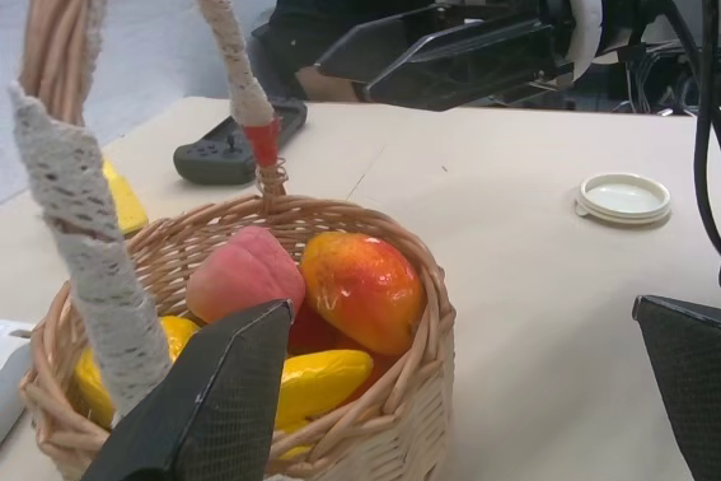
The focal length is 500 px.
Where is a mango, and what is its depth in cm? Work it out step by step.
Location: (363, 289)
Edges: (336, 328), (391, 245)
Size in the image = √((391 - 336)² + (328 - 245)²) = 100 px
True size ≈ 5.5 cm
Depth = focal length · true size / size in the image = 500 · 5.5 / 100 = 27.5 cm
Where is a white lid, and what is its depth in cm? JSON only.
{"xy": [622, 197], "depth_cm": 51.2}
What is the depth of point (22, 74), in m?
0.12
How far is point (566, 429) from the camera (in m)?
0.29
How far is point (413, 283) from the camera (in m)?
0.26
